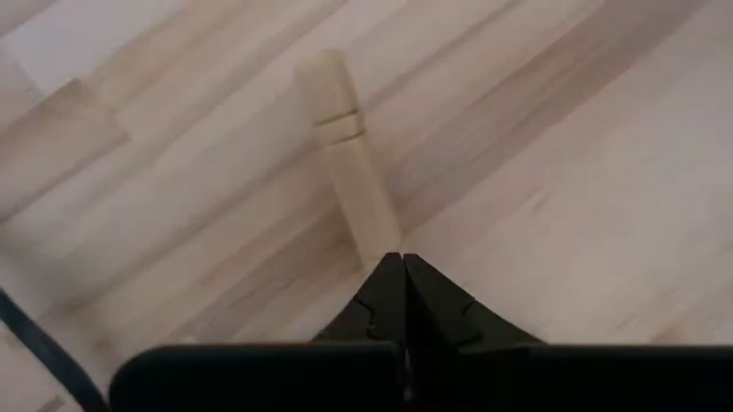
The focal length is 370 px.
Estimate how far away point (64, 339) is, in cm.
13.6
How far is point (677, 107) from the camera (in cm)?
16.3
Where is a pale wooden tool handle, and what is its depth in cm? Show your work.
Pixel: (322, 73)
Edge pixels: (328, 167), (370, 152)
Span in pixels = sqrt((370 - 328)^2 + (167 - 152)^2) = 45 px
Physical span ≈ 1.5 cm
Depth = focal length * physical span / span in pixels = 370 * 1.5 / 45 = 12.3 cm
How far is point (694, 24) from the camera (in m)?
0.160
